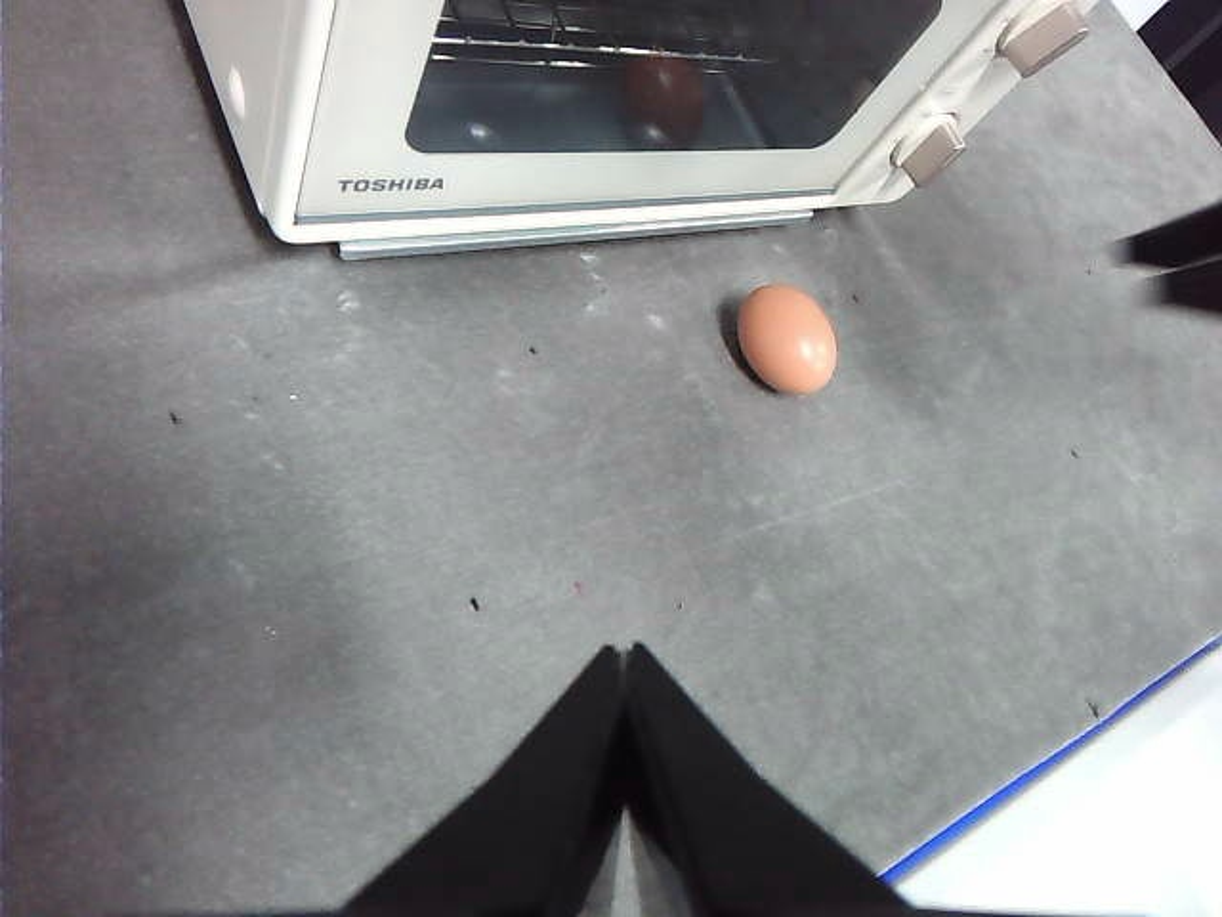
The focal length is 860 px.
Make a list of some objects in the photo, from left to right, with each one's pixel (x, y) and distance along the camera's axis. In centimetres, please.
1. white toaster oven: [367, 127], 29.4 cm
2. brown egg: [785, 335], 42.5 cm

